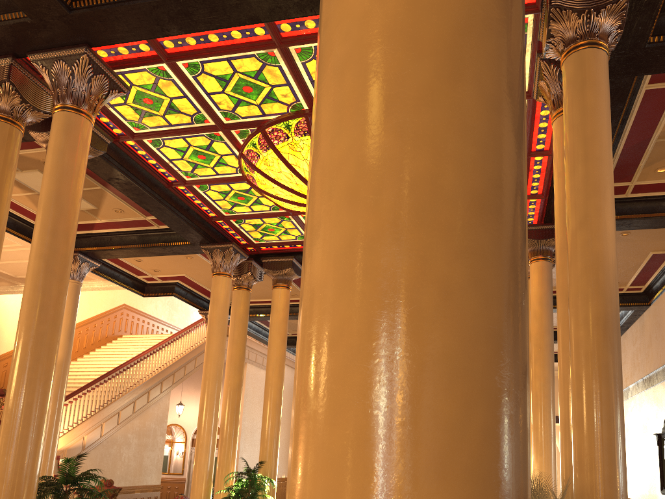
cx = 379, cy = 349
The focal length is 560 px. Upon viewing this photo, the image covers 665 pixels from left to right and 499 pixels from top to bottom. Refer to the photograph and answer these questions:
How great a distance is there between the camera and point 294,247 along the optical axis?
11005 millimetres

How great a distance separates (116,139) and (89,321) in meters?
12.8

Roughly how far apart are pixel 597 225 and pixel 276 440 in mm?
7492

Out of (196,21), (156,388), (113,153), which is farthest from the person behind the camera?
(156,388)

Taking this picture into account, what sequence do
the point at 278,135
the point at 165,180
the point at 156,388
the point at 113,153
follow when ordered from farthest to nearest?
the point at 156,388
the point at 165,180
the point at 113,153
the point at 278,135

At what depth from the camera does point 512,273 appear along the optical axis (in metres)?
0.77

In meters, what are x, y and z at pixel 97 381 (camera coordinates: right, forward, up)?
(-6.61, 13.36, -0.75)

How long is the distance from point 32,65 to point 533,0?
5175 mm

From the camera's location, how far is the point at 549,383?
8620mm

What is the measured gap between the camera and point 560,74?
524 cm

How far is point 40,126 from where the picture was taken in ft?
20.8

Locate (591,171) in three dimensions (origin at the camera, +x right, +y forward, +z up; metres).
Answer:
(1.58, 4.20, 1.33)

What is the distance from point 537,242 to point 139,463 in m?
11.7

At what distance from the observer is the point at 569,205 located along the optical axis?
14.1ft

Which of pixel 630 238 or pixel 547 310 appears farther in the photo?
pixel 630 238

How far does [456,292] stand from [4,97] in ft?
21.8

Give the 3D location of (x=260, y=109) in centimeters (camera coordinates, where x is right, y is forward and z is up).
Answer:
(-142, 670, 286)

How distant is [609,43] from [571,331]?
239cm

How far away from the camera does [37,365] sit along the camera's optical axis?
16.3ft

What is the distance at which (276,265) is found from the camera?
10.7 metres

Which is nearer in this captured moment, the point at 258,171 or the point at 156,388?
the point at 258,171

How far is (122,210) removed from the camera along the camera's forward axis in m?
9.60

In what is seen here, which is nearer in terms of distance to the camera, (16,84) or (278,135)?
(16,84)
